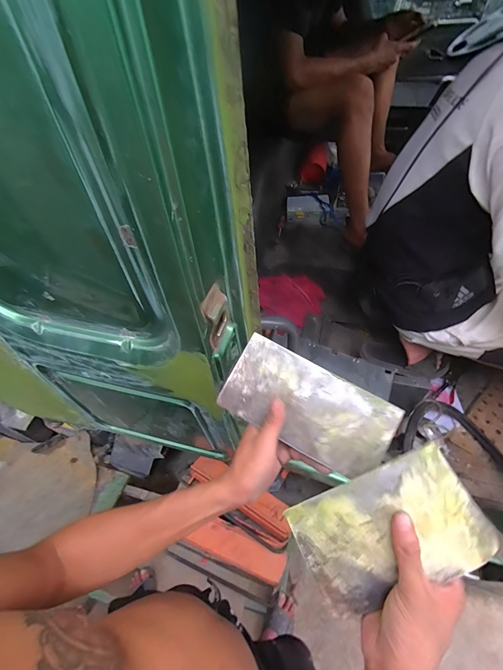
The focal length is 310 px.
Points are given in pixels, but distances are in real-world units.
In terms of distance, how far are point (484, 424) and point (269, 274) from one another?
933mm

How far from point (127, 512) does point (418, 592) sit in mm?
315

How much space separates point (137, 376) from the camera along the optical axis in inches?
22.30

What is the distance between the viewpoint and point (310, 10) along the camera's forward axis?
2.982 feet

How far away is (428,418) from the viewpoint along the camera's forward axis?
1.013m

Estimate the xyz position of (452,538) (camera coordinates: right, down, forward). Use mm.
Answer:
(184, 187, 281)

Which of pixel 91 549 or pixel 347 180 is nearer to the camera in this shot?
pixel 91 549

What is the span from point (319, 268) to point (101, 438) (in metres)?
1.389

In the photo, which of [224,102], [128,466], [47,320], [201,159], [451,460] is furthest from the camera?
[128,466]

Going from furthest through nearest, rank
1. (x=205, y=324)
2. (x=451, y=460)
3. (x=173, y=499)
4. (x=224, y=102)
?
(x=451, y=460)
(x=205, y=324)
(x=173, y=499)
(x=224, y=102)

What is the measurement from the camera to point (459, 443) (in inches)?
41.58

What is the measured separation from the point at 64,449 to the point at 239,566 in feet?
3.889

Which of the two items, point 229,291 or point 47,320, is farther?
point 47,320

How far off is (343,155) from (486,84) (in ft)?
1.915

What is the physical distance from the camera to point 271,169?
44.34 inches

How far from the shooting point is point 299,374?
370 mm

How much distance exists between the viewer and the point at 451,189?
52.7 cm

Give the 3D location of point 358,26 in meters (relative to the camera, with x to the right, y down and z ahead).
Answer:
(0.442, -1.277, 1.266)

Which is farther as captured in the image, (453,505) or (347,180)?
(347,180)

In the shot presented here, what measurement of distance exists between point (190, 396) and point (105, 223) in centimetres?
36.6

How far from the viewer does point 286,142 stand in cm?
108.8

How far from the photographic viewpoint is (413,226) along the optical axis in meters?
0.621

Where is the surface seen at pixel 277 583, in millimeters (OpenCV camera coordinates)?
(91, 884, 1087)
